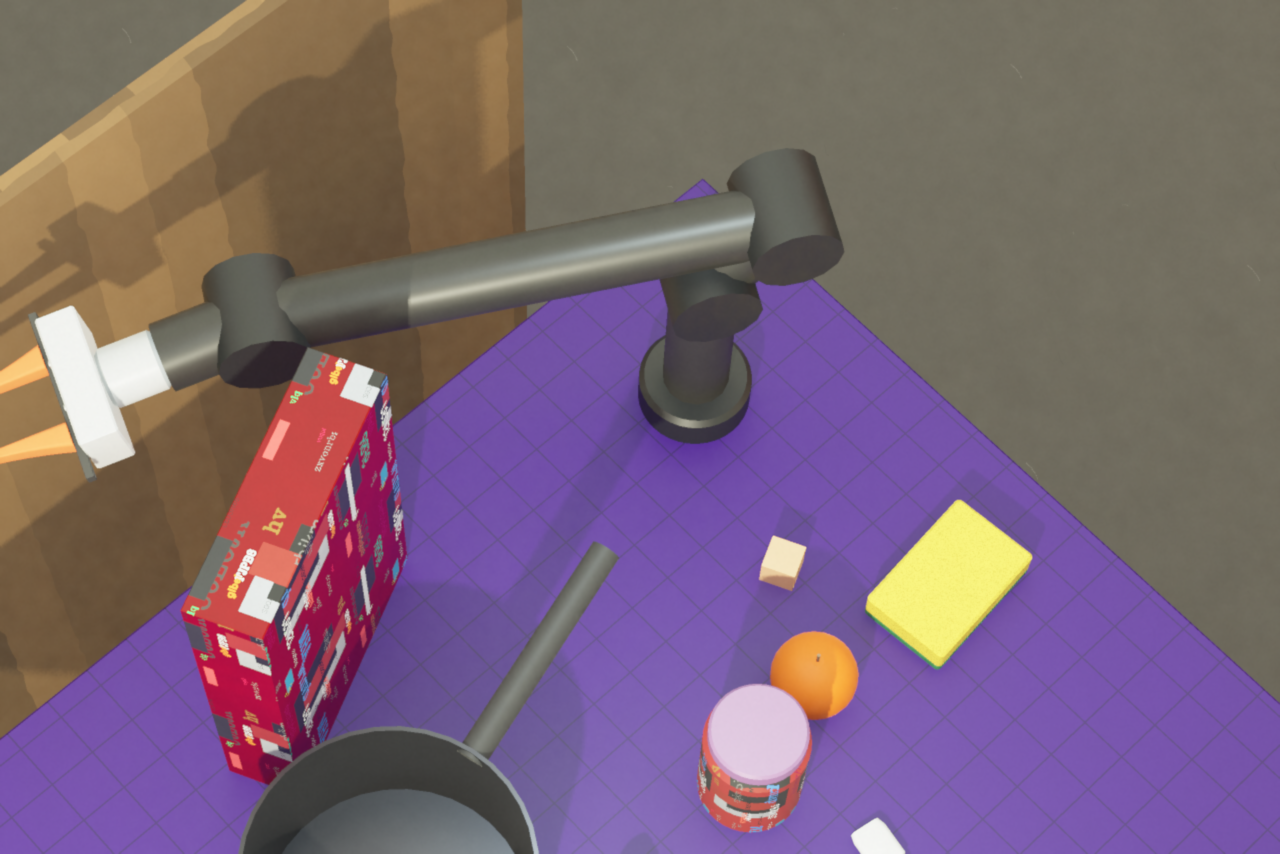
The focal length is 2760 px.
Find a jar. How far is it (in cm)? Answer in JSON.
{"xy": [753, 758], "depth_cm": 187.1}
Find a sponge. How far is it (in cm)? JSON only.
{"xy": [948, 584], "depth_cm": 202.3}
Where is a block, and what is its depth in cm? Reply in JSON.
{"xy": [782, 563], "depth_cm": 202.9}
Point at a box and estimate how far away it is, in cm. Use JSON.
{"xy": [300, 568], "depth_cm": 173.6}
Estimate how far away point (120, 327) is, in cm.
217.7
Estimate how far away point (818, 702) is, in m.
1.959
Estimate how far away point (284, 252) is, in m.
2.290
